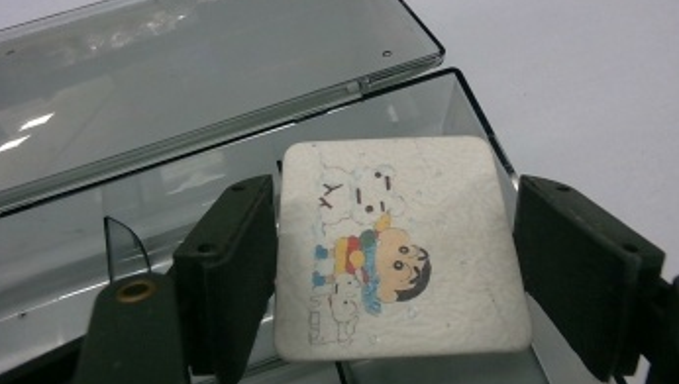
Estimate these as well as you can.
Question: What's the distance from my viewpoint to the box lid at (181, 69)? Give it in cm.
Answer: ~18.5 cm

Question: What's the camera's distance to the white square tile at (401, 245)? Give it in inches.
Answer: ~3.5 in

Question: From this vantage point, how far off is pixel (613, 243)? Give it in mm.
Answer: ~64 mm

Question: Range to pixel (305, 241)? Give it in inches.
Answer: ~3.6 in

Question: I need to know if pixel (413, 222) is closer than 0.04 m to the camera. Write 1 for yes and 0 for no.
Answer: 0

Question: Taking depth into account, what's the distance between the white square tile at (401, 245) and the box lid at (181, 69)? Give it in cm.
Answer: ~14.1 cm

